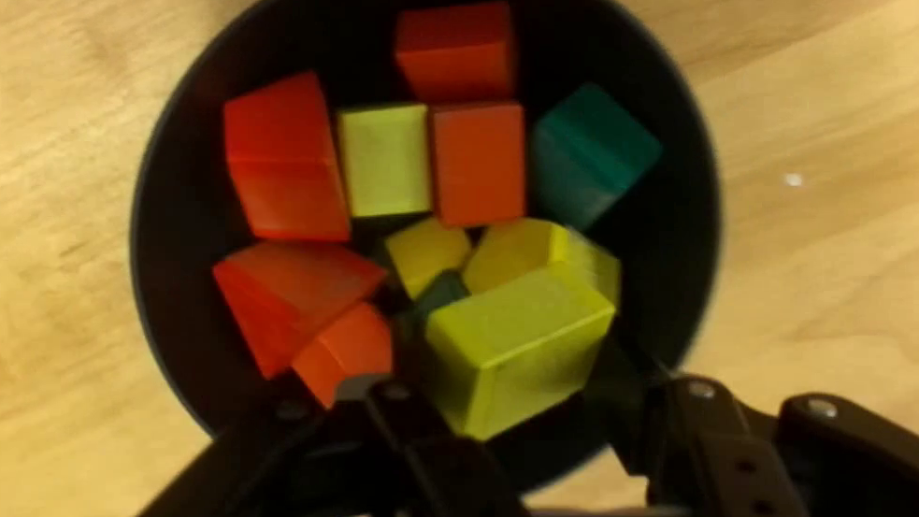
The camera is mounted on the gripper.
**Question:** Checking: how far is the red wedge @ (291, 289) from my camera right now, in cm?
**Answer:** 21.9 cm

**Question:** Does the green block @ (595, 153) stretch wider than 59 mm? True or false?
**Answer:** False

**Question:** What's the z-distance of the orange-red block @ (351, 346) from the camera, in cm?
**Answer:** 21.5 cm

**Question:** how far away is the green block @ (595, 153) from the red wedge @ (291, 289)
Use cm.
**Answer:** 10.3 cm

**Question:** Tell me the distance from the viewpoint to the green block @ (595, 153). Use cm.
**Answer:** 20.7 cm

